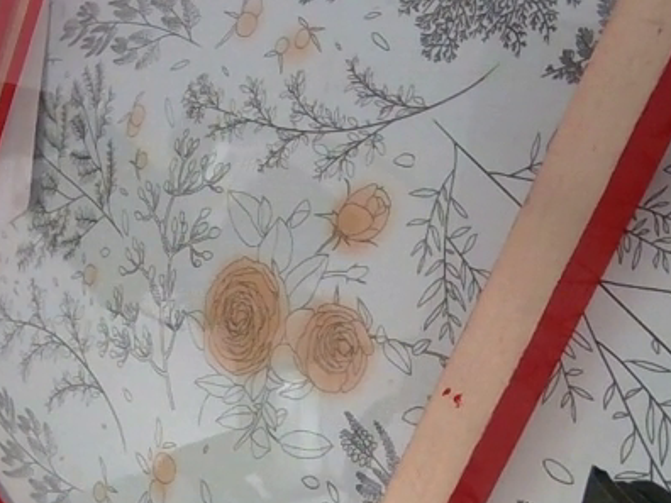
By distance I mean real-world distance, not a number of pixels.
Distance (the point at 300,183, the point at 134,383)	106 millimeters.
measured distance the point at 441,178 to the point at 283,80	74 millimeters.
camera distance the point at 134,383 minus the point at 300,183	40 millimeters.
the point at 39,239 camera depth	335 millimeters.
